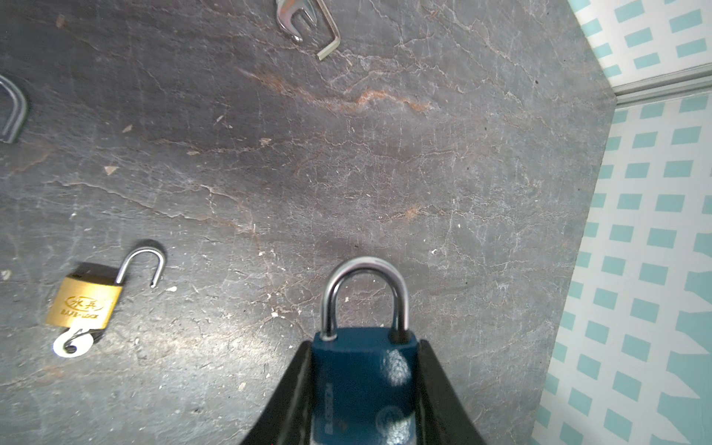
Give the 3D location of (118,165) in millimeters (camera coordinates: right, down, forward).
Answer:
(-143, -27, 146)

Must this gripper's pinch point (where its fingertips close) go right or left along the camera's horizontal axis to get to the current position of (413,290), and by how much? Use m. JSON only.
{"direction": "right", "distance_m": 0.058}

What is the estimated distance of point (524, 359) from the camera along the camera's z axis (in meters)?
0.41

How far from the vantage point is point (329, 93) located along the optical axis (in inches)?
8.06

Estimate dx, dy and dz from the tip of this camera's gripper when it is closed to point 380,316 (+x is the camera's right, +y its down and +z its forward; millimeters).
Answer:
(21, 45, 158)

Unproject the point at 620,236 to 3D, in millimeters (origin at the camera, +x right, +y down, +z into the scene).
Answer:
(496, 40, 473)

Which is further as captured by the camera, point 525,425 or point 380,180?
point 525,425

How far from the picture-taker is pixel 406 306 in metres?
0.09

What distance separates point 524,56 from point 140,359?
0.49 meters

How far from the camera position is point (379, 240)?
0.24m

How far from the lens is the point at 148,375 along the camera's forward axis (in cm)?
16.3

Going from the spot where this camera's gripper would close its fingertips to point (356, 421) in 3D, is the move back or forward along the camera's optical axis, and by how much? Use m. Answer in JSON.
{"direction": "back", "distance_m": 0.017}

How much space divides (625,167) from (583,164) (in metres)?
0.14

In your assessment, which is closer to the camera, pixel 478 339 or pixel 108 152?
pixel 108 152

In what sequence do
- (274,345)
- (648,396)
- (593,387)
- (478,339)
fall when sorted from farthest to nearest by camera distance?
(593,387), (648,396), (478,339), (274,345)

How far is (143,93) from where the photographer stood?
0.488ft

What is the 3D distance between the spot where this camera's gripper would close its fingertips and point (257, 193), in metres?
0.14

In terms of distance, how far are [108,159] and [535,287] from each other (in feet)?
1.72

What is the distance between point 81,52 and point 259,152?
10.0 centimetres

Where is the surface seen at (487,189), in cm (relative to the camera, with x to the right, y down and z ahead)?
(16.4, -3.1, 32.0)

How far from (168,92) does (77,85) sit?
4.0 cm

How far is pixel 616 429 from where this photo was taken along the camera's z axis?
406mm

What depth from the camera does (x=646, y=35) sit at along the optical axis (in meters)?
0.42

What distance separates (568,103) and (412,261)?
15.03 inches

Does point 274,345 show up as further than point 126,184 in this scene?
Yes

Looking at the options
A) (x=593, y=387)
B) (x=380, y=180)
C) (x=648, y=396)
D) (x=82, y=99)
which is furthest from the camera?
(x=593, y=387)

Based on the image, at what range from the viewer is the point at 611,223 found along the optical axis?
490 mm
